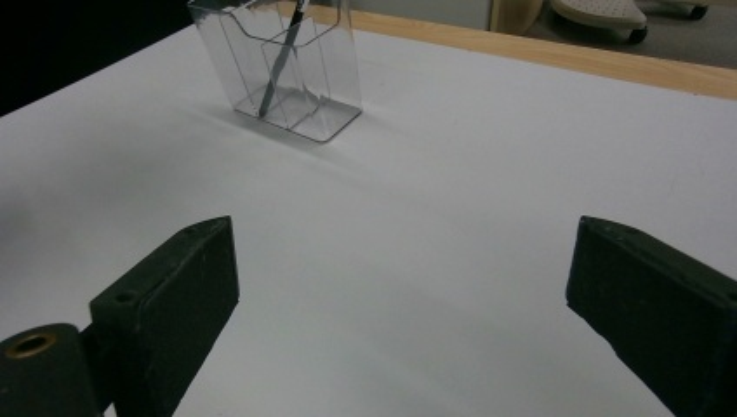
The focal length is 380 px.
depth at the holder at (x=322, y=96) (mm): 298
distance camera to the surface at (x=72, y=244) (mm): 277
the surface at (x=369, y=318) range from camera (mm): 211
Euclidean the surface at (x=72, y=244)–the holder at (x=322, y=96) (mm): 217
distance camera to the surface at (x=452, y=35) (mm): 476
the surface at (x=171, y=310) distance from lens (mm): 67
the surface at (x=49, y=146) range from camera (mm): 371
